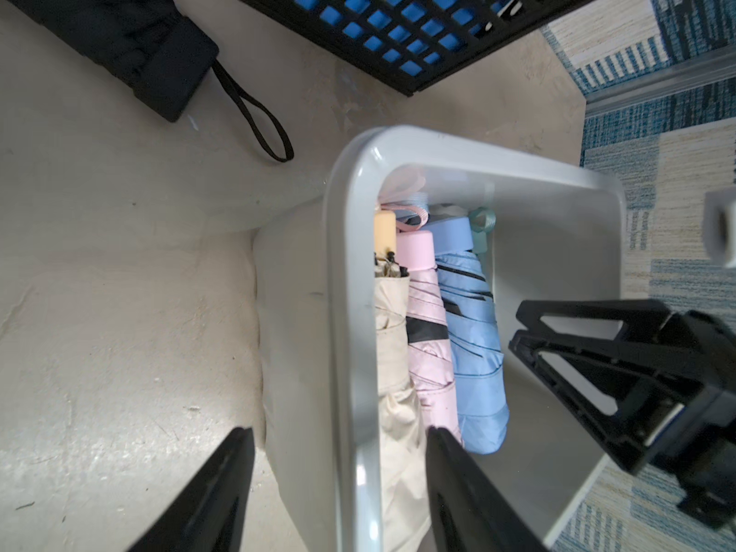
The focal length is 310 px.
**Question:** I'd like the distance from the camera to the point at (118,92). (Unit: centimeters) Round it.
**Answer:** Looks like 16 cm.

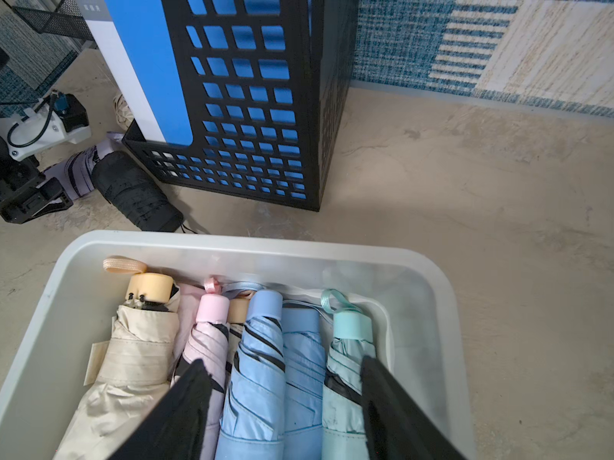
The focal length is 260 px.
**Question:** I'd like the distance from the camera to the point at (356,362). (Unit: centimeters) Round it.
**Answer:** Looks like 24 cm.

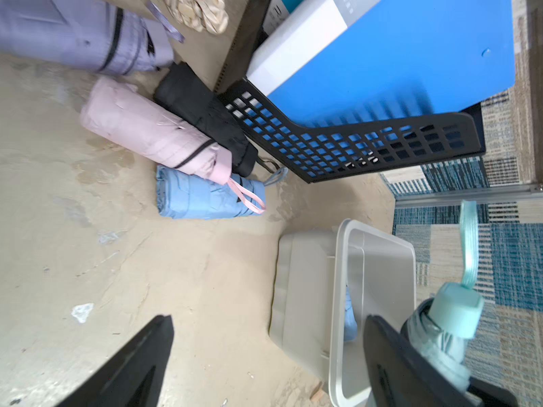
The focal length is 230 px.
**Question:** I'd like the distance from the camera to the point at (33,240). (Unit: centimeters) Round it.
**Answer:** Looks like 21 cm.

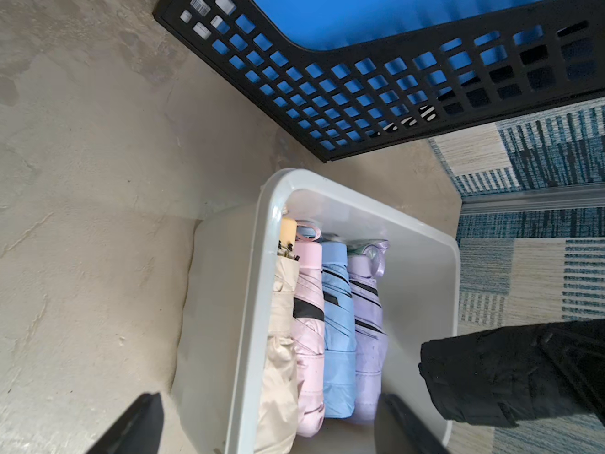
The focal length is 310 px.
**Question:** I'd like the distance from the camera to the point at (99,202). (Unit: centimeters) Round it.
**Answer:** Looks like 23 cm.

